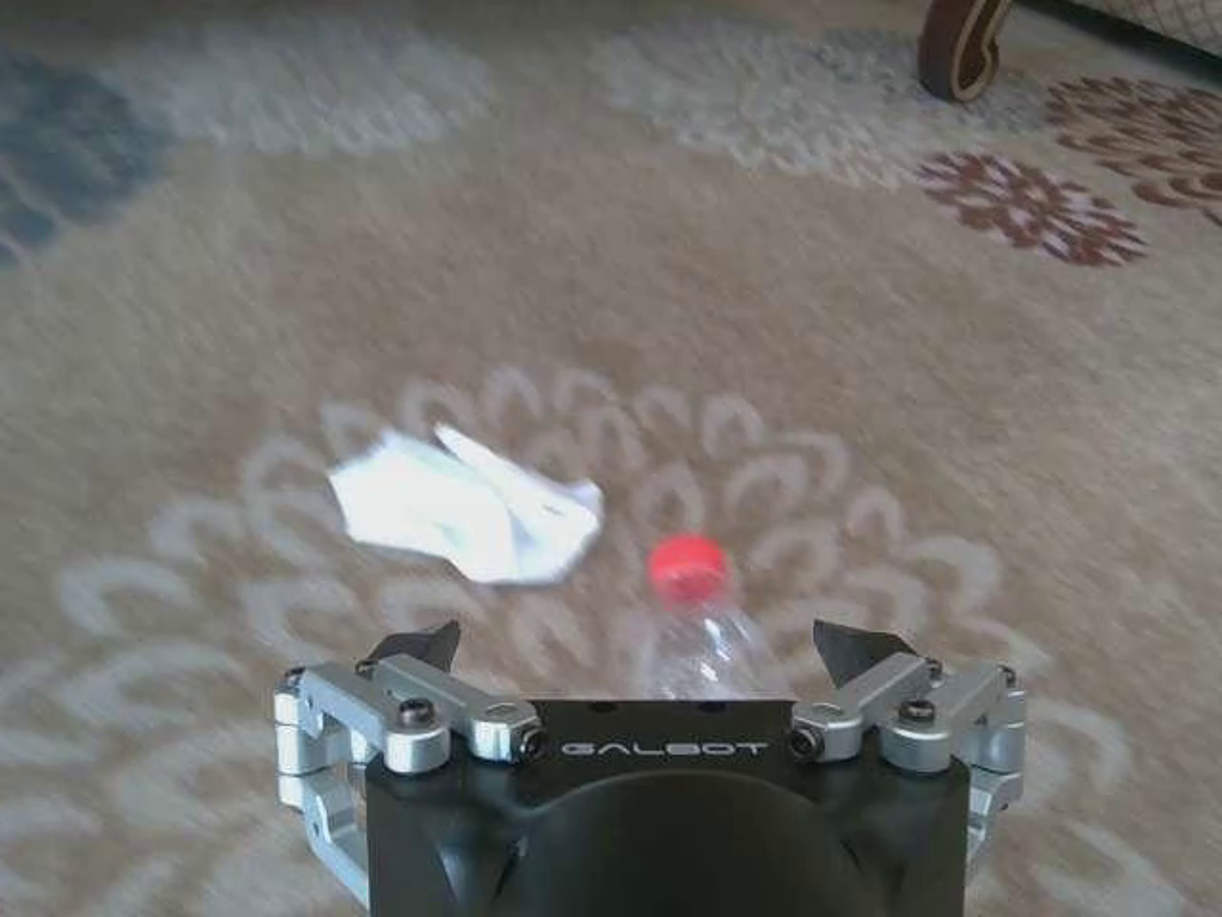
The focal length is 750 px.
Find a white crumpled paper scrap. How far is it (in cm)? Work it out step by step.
Pixel: (464, 507)
Endpoints: (343, 463), (587, 546)
Size in the image = √((587 − 343)² + (546 − 463)²) = 258 px
Real size ≈ 12.5 cm
Depth = focal length × real size ÷ size in the image = 750 × 12.5 ÷ 258 = 36.3 cm
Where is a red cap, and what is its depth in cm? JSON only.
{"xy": [688, 566], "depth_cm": 30.8}
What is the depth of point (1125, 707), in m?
0.34
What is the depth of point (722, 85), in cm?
81.4
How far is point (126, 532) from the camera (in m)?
0.32
